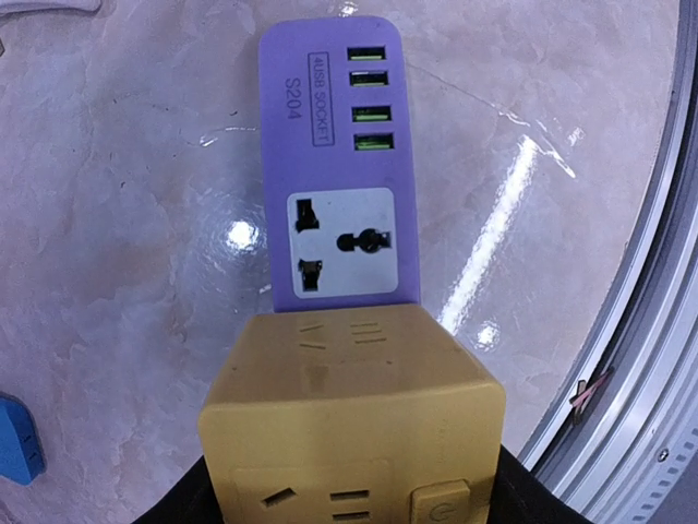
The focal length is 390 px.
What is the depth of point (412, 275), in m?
0.12
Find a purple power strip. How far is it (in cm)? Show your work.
Position in the image: (333, 82)
Edge pixels: (263, 168), (411, 157)
Size in the image = sqrt((411 - 263)**2 + (168 - 157)**2) = 148 px
Physical size ~ 4.7 cm
Depth = focal length * physical size / size in the image = 390 * 4.7 / 148 = 12.4 cm
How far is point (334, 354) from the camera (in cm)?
8.5
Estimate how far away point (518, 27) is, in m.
0.14
